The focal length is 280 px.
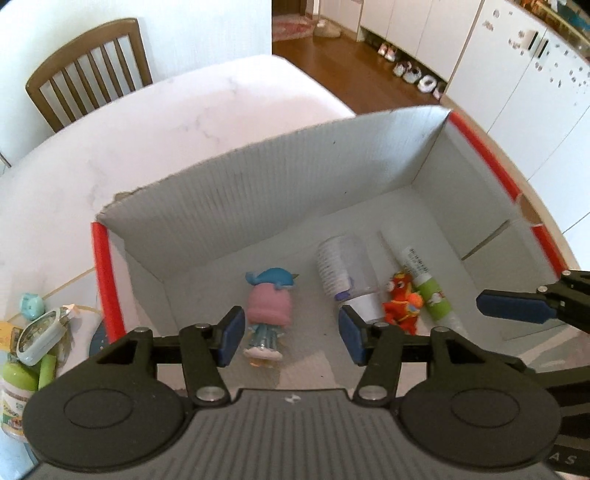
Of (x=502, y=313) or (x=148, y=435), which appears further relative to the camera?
(x=502, y=313)

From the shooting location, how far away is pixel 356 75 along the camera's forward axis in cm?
168.1

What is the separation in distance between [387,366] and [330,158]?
159 millimetres

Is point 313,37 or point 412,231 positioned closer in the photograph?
point 412,231

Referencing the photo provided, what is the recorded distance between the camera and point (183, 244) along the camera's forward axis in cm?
19.8

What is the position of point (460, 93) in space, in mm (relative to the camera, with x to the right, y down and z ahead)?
(1135, -1025, 1385)

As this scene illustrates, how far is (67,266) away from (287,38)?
2483 mm

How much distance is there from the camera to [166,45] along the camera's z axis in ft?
2.55

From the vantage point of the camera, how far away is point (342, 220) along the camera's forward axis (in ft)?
0.86

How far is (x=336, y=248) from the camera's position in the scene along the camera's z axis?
7.97 inches

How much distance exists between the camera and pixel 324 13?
2.03m

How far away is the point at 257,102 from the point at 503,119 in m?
1.69

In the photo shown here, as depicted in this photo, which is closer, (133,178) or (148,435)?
(148,435)

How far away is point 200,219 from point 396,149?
0.563ft

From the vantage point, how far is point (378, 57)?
6.071 feet

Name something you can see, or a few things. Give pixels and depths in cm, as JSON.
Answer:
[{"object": "white-and-green tube", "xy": [424, 281], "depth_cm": 22.2}, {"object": "pink-and-blue doll", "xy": [271, 307], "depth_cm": 19.5}, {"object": "white cardboard box", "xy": [280, 185], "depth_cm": 19.6}, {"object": "silver cap", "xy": [365, 306], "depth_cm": 19.1}, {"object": "wooden chair", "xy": [89, 70], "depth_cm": 65.6}, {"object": "white marble table", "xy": [148, 129], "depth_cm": 31.8}]

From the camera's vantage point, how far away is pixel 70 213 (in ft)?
0.86

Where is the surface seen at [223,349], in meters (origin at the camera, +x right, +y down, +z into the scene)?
(-0.025, 0.038, 0.095)
